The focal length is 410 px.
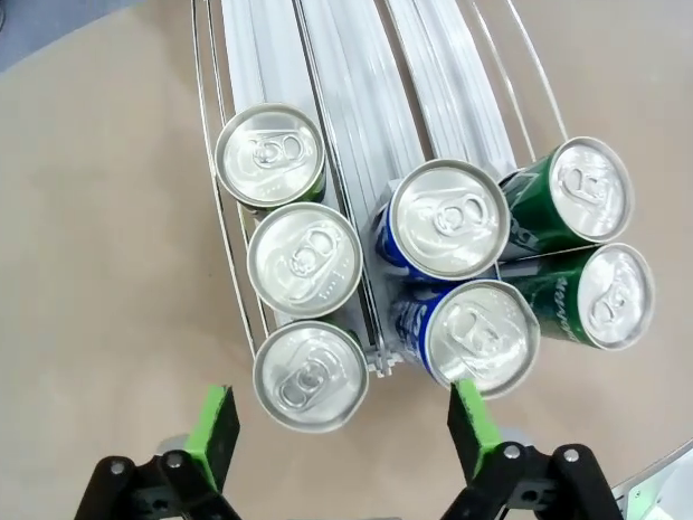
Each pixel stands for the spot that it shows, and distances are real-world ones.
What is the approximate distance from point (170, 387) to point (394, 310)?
19.0cm

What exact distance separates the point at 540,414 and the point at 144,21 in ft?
1.697

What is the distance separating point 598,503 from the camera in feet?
0.219

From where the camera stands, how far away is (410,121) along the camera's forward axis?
0.992 feet

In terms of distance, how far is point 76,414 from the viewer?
0.291m

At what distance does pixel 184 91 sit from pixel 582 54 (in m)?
0.381

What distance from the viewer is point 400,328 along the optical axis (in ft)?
0.757

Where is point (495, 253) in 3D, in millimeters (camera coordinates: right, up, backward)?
(62, 3, -160)

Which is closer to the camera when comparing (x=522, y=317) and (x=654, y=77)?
(x=522, y=317)

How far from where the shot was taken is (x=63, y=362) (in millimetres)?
294

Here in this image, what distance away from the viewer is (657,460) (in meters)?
0.295

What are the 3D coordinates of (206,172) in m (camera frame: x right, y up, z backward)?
(-0.113, 0.070, -0.306)

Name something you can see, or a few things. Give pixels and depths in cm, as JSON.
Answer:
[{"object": "dispenser", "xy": [353, 60], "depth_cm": 30.6}]

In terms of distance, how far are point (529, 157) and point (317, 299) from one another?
235mm

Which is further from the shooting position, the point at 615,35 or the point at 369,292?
the point at 615,35

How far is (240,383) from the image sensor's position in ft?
0.973

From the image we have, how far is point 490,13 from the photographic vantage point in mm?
317

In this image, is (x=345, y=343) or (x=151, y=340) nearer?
(x=345, y=343)
